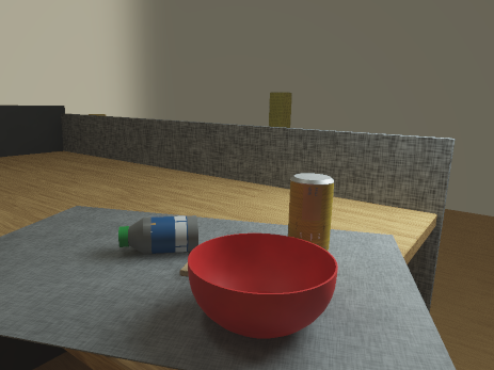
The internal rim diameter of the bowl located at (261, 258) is 5.9in.
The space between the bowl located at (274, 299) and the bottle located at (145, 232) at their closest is 3.9in.
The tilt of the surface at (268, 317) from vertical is 11°.
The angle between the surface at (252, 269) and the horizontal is 56°.
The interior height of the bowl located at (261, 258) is 2.4in.
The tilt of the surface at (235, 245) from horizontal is 85°.
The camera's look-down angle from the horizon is 12°.
